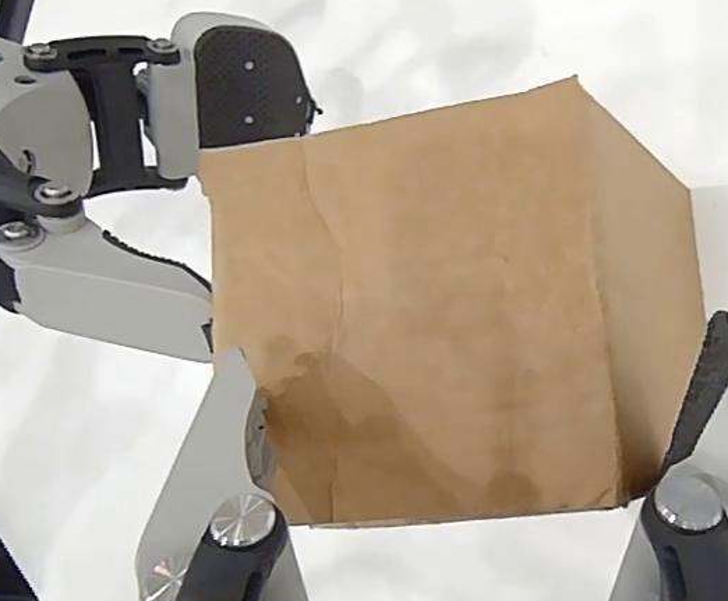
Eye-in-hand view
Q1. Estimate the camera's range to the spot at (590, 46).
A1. Around 0.212 metres

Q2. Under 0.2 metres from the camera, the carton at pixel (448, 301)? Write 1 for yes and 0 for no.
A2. 1

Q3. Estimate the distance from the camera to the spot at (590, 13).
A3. Around 0.213 metres

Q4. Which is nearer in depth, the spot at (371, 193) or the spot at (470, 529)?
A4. The spot at (371, 193)

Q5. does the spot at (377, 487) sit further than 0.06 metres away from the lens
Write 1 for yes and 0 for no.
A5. 1

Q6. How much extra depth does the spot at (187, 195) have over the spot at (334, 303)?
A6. Around 0.234 metres

